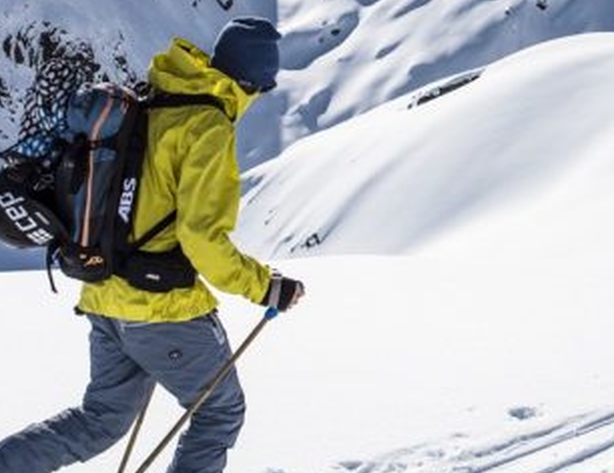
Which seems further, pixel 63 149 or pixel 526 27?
pixel 526 27

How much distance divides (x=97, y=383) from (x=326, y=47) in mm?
59254

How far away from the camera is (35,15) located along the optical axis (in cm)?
5243

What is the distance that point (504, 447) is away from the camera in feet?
15.1

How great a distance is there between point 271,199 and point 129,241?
27292 mm

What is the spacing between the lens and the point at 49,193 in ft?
10.8

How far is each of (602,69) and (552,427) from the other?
21436mm

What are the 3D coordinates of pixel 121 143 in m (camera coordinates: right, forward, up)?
(-0.61, 3.22, 0.32)

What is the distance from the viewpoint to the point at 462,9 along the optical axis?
56.3 meters

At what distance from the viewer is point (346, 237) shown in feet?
79.2

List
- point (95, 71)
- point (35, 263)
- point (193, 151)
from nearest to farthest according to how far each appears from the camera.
point (193, 151), point (35, 263), point (95, 71)

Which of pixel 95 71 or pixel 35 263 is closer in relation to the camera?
pixel 35 263

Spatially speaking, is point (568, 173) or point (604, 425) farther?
point (568, 173)

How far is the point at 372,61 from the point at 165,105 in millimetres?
54773

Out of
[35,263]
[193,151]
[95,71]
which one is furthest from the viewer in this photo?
[95,71]

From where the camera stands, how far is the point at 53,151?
10.8 ft

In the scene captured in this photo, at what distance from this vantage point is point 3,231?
11.1ft

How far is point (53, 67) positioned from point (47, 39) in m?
1.63

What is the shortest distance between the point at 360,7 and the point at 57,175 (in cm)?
6311

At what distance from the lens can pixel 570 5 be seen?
54.7 meters

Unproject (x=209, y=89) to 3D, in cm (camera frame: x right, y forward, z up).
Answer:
(-34, 329, 52)

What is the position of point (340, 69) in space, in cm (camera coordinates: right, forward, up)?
(206, 5773, 1058)

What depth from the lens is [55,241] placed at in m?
3.34
